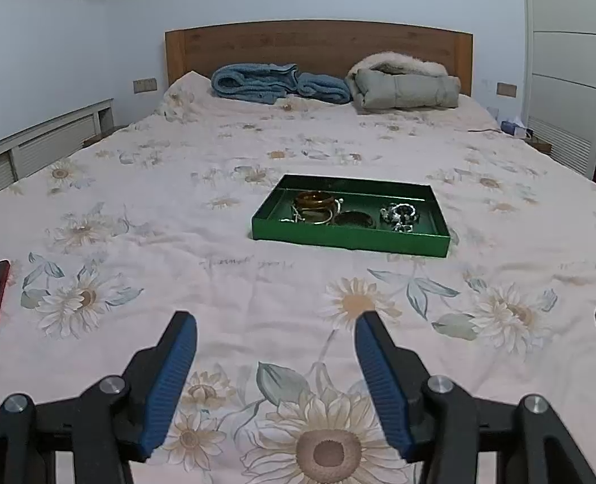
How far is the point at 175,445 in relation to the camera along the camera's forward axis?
24.6 centimetres

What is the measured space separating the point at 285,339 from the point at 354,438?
0.135m

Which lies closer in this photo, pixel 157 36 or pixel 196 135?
pixel 196 135

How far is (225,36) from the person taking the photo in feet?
5.681

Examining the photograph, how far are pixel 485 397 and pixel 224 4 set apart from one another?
85.24 inches

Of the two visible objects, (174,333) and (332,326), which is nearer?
(174,333)

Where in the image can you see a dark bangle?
[354,218]

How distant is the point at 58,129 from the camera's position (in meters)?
1.463

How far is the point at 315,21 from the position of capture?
5.513 feet

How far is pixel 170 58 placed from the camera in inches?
70.06

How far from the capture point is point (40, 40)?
114.1 cm

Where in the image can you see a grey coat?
(402, 88)

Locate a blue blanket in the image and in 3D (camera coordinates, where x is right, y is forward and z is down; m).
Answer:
(275, 84), at (-0.104, 1.558, -0.763)

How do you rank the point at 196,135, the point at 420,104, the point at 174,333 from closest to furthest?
the point at 174,333
the point at 196,135
the point at 420,104

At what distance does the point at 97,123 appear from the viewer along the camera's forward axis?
183.5 centimetres

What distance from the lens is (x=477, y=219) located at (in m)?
0.582

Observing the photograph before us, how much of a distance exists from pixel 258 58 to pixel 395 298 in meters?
1.813

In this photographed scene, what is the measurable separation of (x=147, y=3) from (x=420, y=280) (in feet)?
7.325

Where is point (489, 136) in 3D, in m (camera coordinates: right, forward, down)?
(0.809, 1.244, -0.429)

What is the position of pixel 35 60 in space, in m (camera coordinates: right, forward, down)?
(-1.268, 1.150, -0.877)
